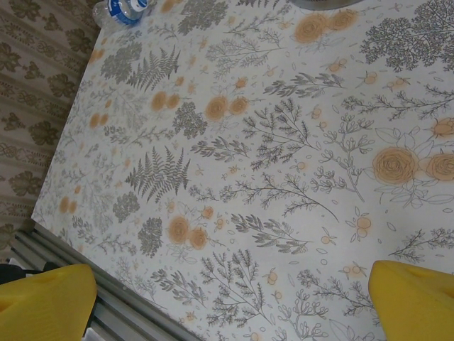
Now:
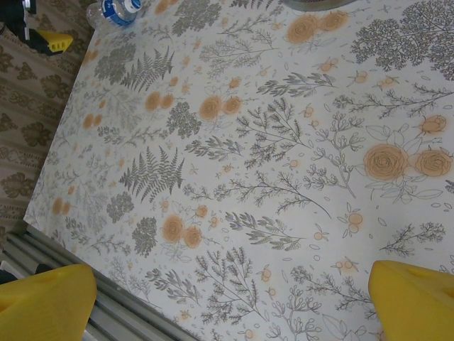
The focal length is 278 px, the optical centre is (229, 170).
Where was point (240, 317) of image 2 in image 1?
[245, 320]
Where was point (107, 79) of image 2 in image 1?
[113, 78]
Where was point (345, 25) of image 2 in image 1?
[355, 25]
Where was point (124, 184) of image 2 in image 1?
[130, 184]
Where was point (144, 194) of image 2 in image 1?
[150, 194]
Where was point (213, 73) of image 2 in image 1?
[219, 73]
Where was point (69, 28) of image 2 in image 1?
[76, 27]
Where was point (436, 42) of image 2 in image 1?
[450, 42]
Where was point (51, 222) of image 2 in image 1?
[58, 221]
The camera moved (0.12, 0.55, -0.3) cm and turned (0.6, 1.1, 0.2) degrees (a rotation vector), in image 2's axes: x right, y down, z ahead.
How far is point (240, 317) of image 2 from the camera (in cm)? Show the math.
Same point in image 1: (245, 320)
Lens distortion: small
Without the rotation = (245, 320) rotated by (-0.6, -1.1, -0.2) degrees = (240, 324)
Parallax in y = 324 - 317 = 7 px, too small to triangulate
Depth by eye ≈ 32.1 cm
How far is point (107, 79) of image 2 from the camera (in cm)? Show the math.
Same point in image 1: (113, 78)
Lens distortion: small
Without the rotation = (113, 78) rotated by (-0.6, -1.1, -0.2) degrees = (107, 81)
Parallax in y = 81 - 79 = 2 px, too small to triangulate
Depth by eye ≈ 64.4 cm
